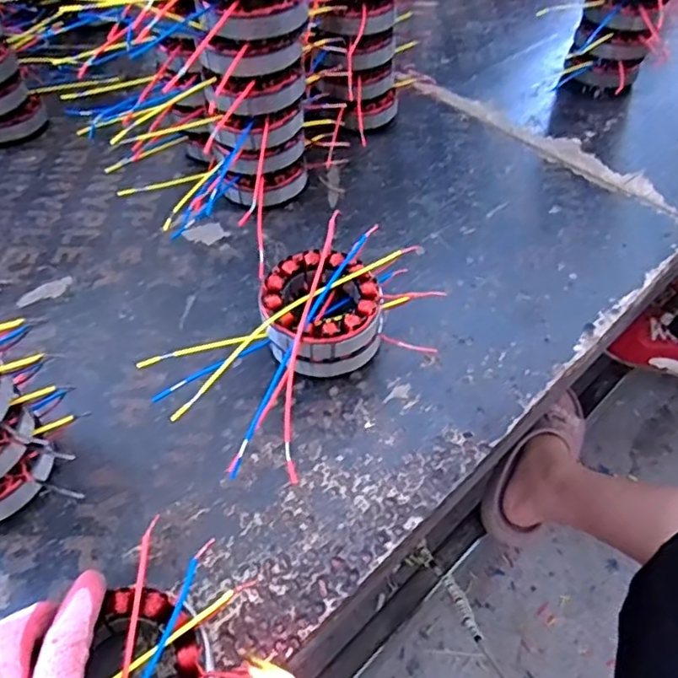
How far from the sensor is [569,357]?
474 millimetres

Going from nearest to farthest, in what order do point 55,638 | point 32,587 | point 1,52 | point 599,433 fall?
point 55,638 < point 32,587 < point 1,52 < point 599,433

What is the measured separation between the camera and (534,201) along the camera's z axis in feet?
1.95

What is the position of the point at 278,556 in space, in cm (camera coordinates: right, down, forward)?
(-3.7, 13.4, 37.6)

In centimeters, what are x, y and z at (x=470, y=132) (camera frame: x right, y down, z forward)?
(14.4, -22.6, 67.1)

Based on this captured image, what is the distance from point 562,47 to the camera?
79.5 cm

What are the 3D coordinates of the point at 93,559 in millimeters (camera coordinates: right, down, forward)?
(-151, 135, 375)

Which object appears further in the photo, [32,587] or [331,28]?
[331,28]

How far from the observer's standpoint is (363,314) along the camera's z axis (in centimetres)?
43.0

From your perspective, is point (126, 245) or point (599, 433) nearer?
point (126, 245)

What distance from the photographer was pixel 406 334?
49.2 centimetres

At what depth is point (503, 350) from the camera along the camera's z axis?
0.48m

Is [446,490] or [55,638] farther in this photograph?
[446,490]

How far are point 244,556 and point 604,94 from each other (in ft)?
2.18

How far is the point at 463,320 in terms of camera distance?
0.50 meters

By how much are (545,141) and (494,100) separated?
0.10 metres

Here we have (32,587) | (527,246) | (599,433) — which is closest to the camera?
(32,587)

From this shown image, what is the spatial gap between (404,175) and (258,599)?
0.43 metres

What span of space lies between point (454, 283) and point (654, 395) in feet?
2.44

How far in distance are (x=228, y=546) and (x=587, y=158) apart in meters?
0.52

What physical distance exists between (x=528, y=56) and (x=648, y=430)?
64.9cm

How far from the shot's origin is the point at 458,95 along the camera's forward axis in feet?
2.38

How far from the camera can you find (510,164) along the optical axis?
2.078 ft
